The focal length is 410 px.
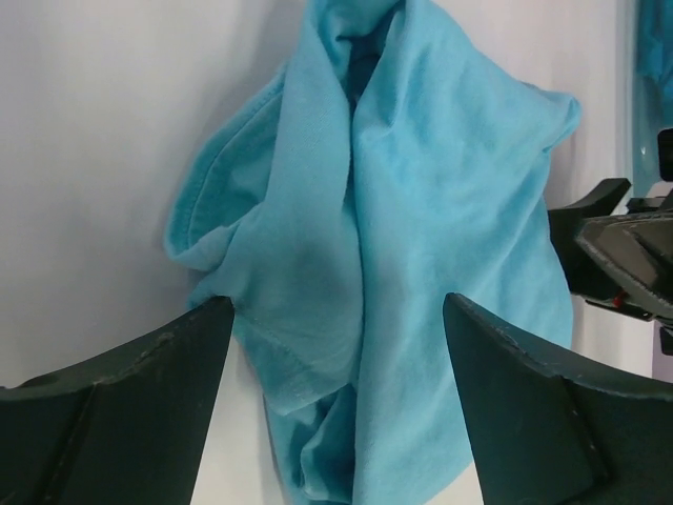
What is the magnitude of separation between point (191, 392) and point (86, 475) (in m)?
0.042

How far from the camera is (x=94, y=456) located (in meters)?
0.067

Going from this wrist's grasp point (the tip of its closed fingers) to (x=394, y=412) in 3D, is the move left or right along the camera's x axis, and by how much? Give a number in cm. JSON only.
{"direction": "right", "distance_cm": 2.3}

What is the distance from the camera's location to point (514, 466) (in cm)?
9.1

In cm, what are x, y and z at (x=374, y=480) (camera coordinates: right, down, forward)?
(1.3, 8.4, 15.2)

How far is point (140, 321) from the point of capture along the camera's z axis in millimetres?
139

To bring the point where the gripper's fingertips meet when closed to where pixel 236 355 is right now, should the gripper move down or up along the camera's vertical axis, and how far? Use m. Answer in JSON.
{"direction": "down", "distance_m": 0.022}

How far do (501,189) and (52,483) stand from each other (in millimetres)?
204

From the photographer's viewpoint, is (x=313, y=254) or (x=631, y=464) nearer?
(x=631, y=464)

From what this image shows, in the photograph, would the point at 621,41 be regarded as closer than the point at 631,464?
No

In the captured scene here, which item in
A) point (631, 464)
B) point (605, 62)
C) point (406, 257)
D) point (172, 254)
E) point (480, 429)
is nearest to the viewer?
point (631, 464)

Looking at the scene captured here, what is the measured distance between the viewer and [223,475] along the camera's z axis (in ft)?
0.536

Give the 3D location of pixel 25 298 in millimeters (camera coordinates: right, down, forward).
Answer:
(-92, 12, 118)

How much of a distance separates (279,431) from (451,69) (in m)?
0.158

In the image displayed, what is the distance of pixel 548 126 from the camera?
8.06 inches

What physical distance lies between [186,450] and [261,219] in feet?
0.225

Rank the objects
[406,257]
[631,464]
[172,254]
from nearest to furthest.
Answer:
[631,464]
[172,254]
[406,257]

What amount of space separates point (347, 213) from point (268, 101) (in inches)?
1.93

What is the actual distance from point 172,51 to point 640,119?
0.555 metres

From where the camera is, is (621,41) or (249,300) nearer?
(249,300)

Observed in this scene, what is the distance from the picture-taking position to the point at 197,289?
0.455ft

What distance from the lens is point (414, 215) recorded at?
6.64 inches

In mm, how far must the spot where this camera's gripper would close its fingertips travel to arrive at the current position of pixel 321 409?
47

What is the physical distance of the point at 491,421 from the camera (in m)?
0.104

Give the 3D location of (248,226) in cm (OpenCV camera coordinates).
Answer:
(-2.9, -0.9, 13.0)

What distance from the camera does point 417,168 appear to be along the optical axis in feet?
0.546

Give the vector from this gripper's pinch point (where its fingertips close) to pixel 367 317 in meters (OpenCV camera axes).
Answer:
(0.012, 0.004, -0.002)
